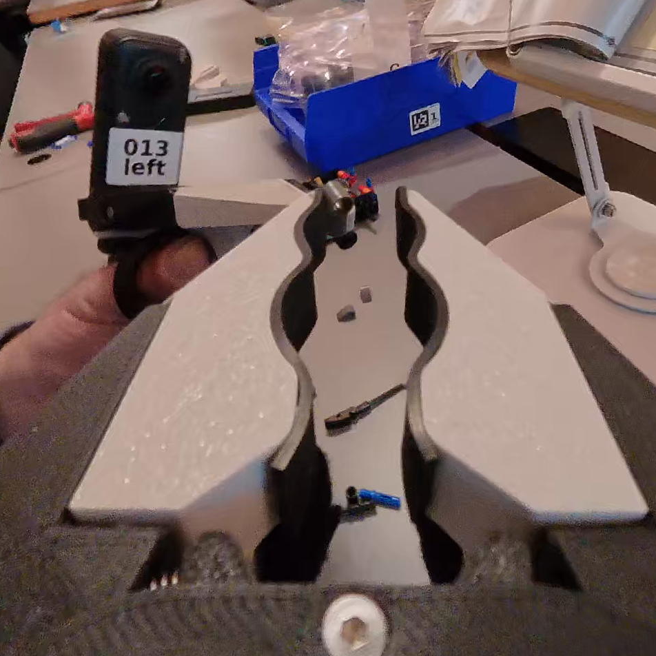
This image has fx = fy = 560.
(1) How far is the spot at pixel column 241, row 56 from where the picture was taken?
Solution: 1051 mm
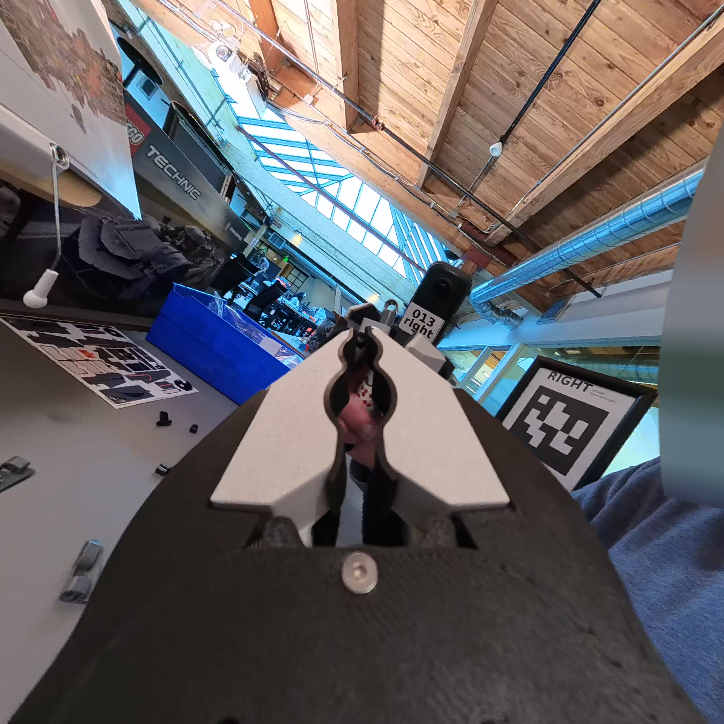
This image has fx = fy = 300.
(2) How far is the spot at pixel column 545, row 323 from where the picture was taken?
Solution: 4045 mm
